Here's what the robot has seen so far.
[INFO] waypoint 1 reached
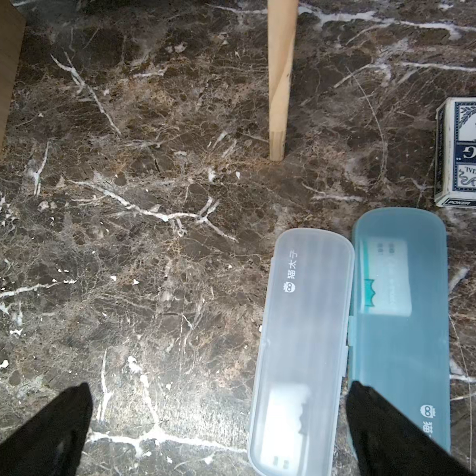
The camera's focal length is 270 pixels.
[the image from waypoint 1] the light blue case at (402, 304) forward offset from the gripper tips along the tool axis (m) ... 0.130
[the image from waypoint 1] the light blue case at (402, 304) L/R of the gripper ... right
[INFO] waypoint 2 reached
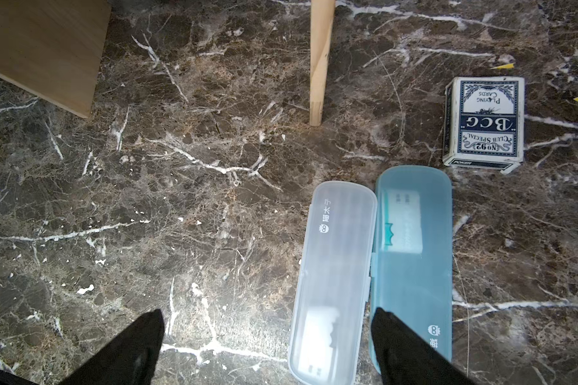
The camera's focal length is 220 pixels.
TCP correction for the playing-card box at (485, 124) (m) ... right: 0.240 / up: 0.048
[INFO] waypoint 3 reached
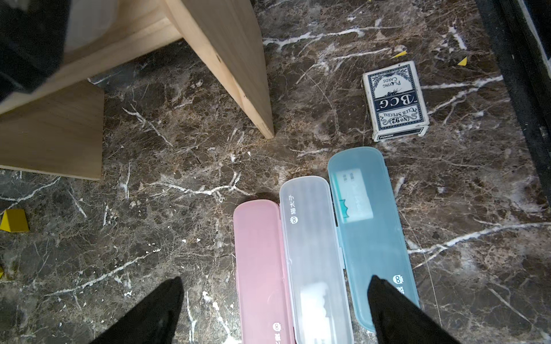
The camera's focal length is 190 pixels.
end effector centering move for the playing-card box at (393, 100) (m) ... right: 0.164 / up: 0.058
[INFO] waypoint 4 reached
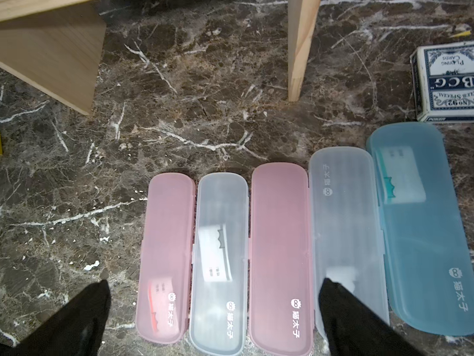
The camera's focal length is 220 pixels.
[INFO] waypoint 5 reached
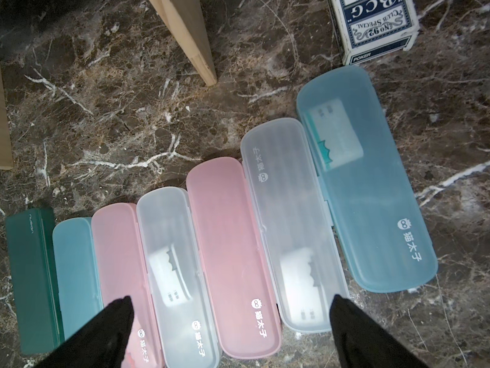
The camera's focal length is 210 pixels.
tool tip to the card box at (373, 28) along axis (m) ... 0.195
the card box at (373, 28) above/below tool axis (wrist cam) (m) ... up: 0.131
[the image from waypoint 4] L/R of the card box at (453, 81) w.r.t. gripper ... right
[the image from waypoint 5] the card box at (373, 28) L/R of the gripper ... right
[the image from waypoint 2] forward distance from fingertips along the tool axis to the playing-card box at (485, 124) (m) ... 0.186
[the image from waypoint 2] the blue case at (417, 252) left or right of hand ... right
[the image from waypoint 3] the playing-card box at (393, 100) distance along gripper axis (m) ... 0.221
